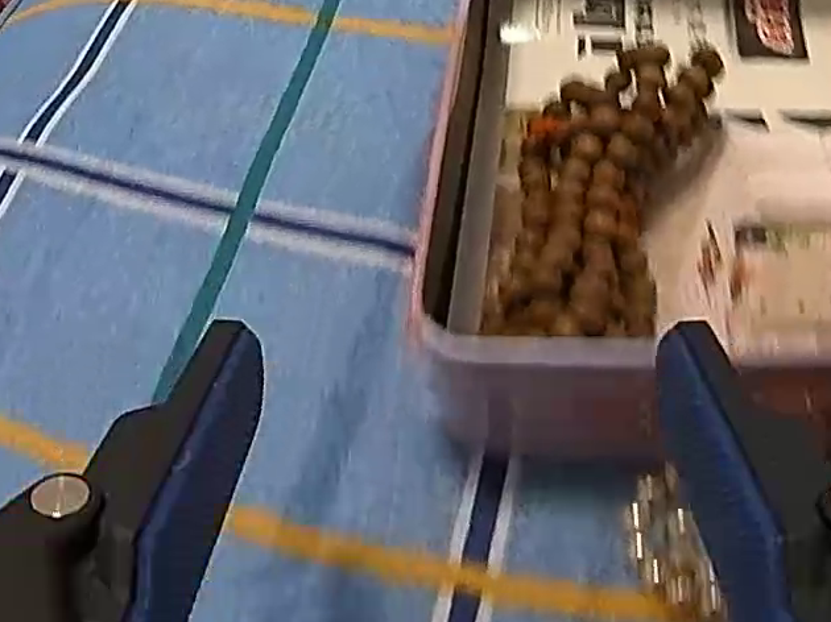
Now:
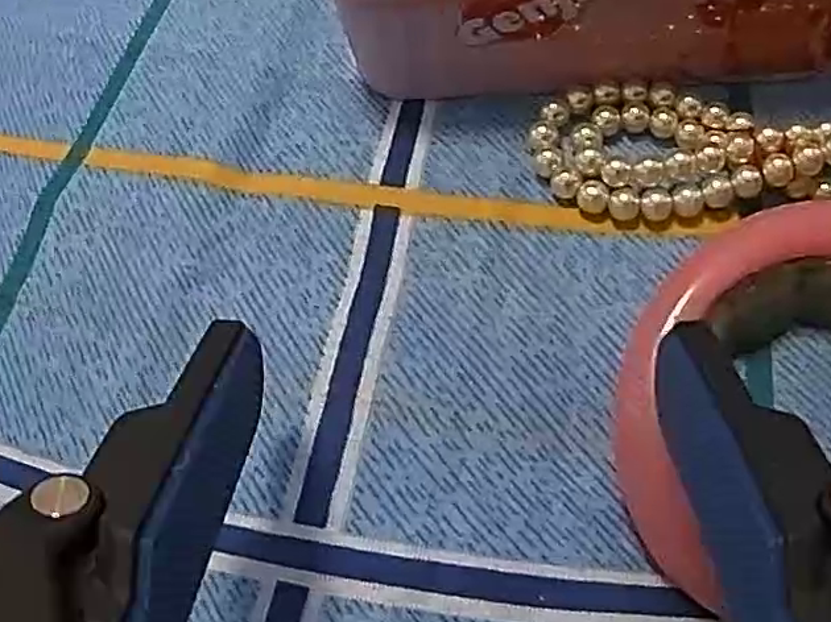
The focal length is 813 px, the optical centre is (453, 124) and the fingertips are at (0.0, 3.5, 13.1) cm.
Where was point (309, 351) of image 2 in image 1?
out of view
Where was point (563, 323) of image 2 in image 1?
out of view
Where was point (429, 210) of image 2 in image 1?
[511, 595]
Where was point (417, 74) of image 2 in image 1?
[500, 426]
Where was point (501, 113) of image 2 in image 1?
[590, 477]
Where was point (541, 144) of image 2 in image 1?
[632, 524]
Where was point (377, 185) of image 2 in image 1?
[458, 562]
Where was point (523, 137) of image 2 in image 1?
[612, 512]
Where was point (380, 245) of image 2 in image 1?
out of view
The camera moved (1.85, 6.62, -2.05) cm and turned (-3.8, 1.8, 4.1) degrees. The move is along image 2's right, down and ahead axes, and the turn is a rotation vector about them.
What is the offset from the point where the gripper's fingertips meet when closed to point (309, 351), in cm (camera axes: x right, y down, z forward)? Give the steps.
Match in image 1: out of view, so can't triangulate
Estimated depth ≈ 14.9 cm
Right of the camera ≈ -2.7 cm
Down from the camera ≈ 4.3 cm
From the fingertips = (right, down, depth) - fingertips = (-2.7, 4.3, 14.9) - (0.0, 3.5, 13.1) = (-2.7, 0.8, 1.8) cm
Between the fingers? no
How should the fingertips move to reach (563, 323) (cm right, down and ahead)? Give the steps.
Match in image 1: out of view, so can't triangulate
Estimated depth ≈ 15.1 cm
Right of the camera = (x - centre x) * depth / focal length = (563 - 453) * 15.1 / 813 = 2.0 cm
Down from the camera = (y - centre y) * depth / focal length = (323 - 124) * 15.1 / 813 = 3.7 cm
From the fingertips = (right, down, depth) - fingertips = (2.0, 3.7, 15.1) - (0.0, 3.5, 13.1) = (2.0, 0.2, 2.0) cm
Between the fingers? no
